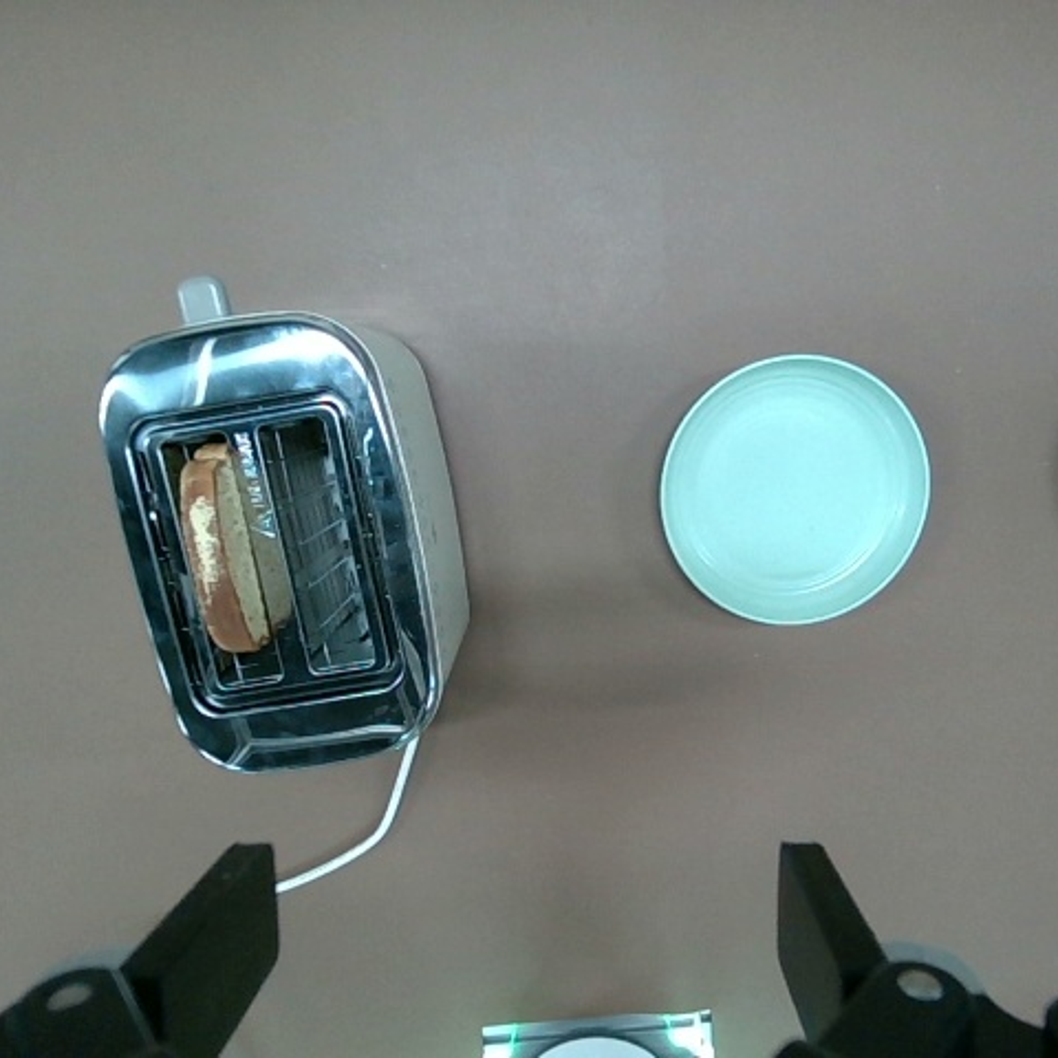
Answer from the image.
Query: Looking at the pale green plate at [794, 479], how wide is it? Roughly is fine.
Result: ~20 centimeters
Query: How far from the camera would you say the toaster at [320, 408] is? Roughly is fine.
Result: ~44 centimeters
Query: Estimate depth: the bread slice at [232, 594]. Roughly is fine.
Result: ~42 centimeters
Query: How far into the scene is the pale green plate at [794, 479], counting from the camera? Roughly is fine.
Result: ~64 centimeters
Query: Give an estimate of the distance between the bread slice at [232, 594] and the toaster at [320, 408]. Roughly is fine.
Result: ~10 centimeters
